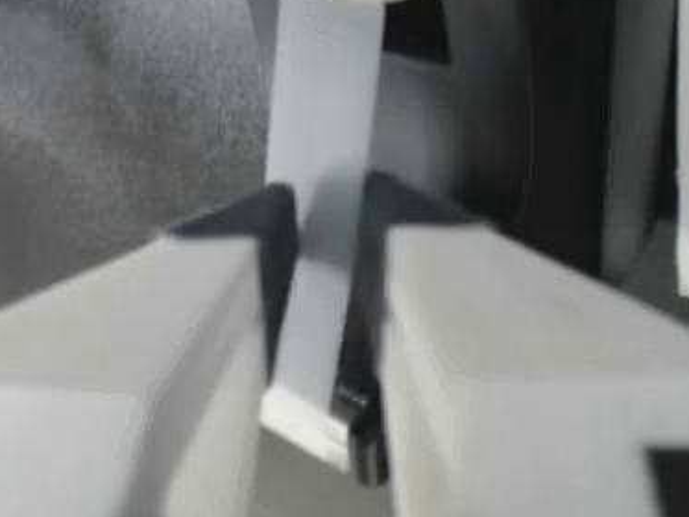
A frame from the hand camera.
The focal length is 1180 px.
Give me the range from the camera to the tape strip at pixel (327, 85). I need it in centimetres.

15.0 centimetres

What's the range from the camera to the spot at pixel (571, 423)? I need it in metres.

0.064 metres

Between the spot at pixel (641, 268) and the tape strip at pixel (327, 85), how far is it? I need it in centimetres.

7.6 centimetres

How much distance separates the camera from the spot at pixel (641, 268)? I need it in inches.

7.9 inches

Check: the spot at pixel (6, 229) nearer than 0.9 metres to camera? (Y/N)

Y

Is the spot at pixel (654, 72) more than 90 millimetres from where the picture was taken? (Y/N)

Y

